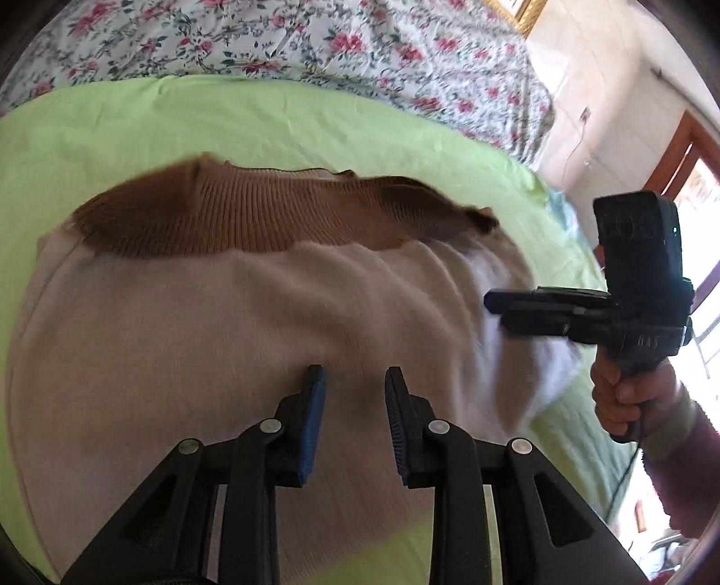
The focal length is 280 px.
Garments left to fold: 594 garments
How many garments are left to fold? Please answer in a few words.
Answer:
594 garments
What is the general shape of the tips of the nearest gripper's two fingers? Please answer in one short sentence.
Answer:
The tips are narrow and tapered.
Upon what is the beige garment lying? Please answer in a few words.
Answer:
On the green sheet
Please determine how far apart the beige knit sweater at (234, 341) and the green sheet at (269, 121) are.
Answer:
approx. 0.275 meters
What's the distance to the beige knit sweater at (234, 341) from the camera position?
Answer:
approx. 0.122 meters
Give the depth of the green sheet at (269, 121) relative to the camera.
Answer:
approx. 0.265 meters
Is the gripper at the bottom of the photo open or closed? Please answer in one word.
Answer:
Open
Which is nearer in depth, pixel (484, 131) or pixel (388, 83)?
Answer:
pixel (388, 83)
